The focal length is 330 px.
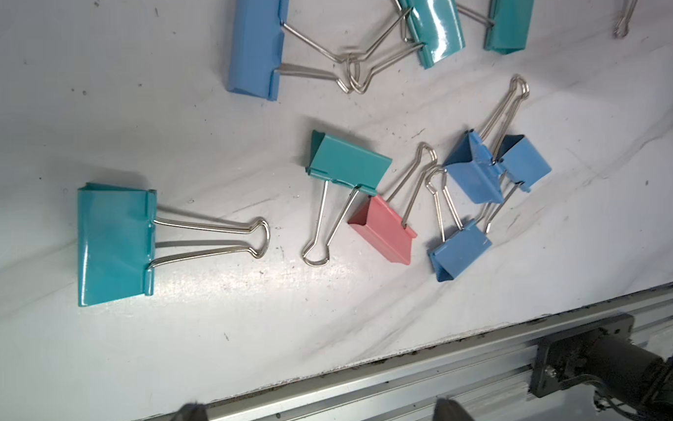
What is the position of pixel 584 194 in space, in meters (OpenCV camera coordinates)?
(0.256, -0.014, 0.369)

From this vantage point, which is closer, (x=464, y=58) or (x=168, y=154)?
(x=168, y=154)

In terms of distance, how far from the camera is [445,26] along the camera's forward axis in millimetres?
215

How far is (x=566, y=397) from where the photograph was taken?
456 millimetres

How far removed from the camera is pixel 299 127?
197mm

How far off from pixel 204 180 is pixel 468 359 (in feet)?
0.98

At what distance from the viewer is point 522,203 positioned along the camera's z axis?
320mm

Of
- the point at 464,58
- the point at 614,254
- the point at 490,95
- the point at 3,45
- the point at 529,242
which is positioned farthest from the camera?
the point at 614,254

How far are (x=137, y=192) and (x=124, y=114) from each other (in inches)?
1.46

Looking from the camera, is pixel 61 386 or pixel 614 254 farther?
pixel 614 254

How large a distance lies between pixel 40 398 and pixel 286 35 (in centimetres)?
22.1

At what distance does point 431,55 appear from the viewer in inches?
8.69

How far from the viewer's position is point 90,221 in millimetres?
138

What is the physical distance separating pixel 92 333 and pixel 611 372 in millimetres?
510

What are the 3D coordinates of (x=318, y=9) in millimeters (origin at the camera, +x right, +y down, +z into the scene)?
(-11, -104, 188)

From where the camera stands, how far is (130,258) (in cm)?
15.0

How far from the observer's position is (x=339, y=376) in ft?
0.85

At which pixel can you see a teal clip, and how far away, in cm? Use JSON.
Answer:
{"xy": [113, 245], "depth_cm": 14.4}
